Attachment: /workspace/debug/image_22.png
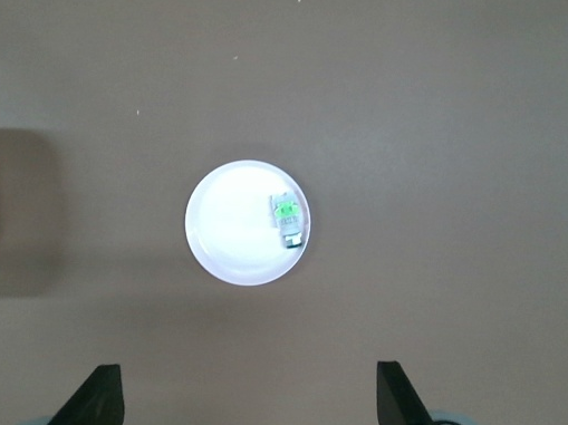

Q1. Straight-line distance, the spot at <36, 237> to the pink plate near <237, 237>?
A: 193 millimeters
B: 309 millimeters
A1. B

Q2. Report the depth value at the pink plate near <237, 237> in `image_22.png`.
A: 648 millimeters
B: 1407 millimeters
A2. A

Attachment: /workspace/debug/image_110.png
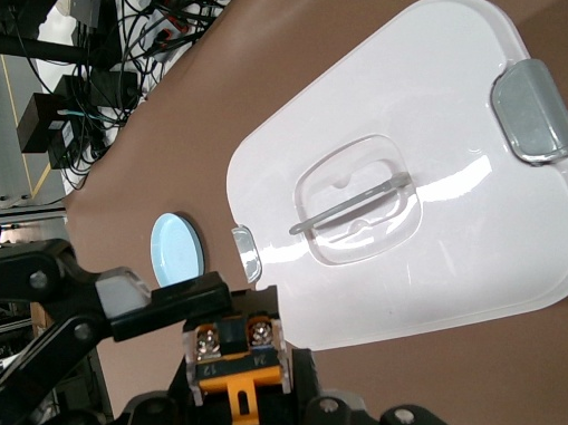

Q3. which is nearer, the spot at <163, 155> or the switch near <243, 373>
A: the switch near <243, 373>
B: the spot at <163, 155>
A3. A

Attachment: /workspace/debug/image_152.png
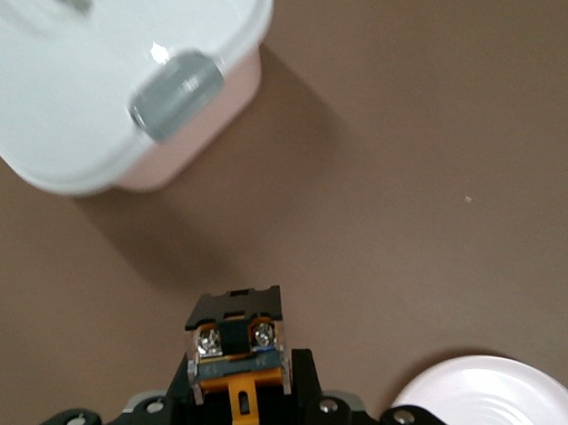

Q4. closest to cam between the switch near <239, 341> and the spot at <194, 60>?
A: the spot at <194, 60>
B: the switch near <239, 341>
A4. B

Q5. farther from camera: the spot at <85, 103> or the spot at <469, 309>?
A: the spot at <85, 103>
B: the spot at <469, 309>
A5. B

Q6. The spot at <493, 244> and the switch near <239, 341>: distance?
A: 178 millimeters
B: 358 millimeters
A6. B

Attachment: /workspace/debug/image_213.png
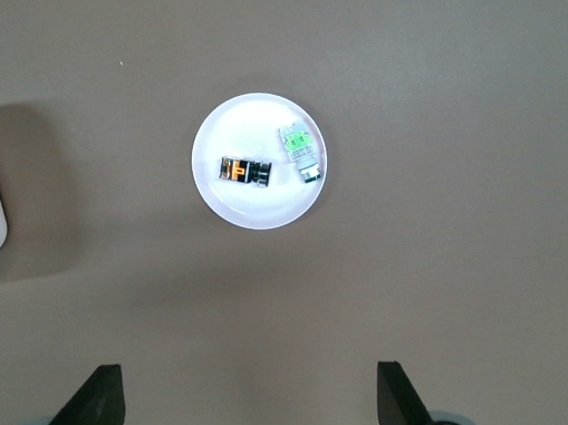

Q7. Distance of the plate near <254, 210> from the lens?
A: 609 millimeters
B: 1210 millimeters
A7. A

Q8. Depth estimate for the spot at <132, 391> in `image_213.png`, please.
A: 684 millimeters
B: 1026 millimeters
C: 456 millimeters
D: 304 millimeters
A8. A

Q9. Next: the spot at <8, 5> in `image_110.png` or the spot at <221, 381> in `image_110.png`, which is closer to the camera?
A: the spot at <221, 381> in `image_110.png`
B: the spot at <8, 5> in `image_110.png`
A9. A

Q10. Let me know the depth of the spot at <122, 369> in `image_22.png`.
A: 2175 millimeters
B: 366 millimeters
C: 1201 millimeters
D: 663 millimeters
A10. D

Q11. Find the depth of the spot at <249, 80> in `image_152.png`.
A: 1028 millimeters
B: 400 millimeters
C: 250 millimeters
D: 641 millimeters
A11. B

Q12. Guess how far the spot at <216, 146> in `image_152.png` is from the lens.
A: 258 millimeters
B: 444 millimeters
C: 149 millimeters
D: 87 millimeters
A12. B

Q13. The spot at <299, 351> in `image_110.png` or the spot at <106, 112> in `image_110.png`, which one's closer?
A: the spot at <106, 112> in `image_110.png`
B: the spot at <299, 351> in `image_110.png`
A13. B

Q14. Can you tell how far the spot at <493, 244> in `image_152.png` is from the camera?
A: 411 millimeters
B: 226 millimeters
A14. A

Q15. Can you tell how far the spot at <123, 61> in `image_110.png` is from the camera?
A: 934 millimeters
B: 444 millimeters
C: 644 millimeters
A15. A

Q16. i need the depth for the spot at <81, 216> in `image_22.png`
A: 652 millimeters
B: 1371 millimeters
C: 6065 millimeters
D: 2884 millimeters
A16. A

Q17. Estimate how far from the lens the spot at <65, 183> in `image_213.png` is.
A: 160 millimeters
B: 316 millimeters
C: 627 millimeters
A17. C

